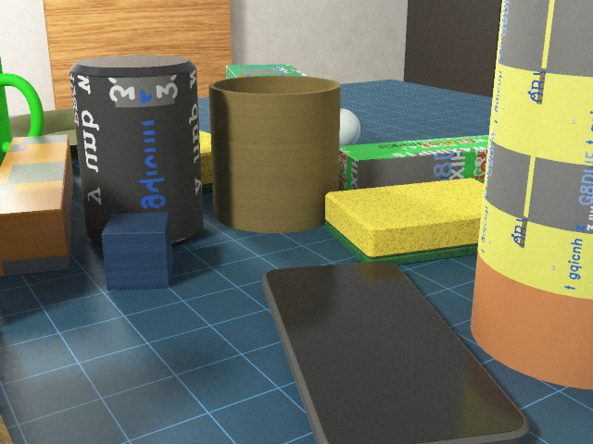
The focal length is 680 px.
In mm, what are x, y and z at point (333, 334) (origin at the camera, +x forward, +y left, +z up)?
(303, -16, -50)

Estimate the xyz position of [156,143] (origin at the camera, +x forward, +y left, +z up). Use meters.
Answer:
(0.393, 0.080, 0.045)

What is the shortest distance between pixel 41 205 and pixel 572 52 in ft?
0.926

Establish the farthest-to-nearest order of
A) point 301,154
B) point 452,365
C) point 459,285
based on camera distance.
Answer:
point 301,154 > point 459,285 > point 452,365

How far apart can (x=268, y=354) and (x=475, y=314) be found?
0.317 feet

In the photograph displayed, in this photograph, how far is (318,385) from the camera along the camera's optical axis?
26.5 cm

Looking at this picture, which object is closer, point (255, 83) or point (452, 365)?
point (452, 365)

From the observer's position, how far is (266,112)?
42.0 centimetres

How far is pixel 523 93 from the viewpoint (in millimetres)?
261

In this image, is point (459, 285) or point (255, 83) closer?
point (459, 285)

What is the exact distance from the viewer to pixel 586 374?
27.5 cm

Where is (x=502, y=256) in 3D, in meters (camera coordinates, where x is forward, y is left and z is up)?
(0.285, -0.086, -0.014)

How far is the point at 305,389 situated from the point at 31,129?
15.31 inches

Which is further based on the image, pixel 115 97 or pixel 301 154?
pixel 301 154

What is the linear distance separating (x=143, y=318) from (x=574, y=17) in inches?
9.04

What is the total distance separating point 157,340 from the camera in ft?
1.030

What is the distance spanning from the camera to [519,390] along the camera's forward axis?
0.277m

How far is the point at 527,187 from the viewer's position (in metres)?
0.267

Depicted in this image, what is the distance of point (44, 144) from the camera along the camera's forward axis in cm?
52.1

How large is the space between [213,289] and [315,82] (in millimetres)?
190

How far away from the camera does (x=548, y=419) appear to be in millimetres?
259

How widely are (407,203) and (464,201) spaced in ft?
0.122

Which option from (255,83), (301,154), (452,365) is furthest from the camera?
(255,83)
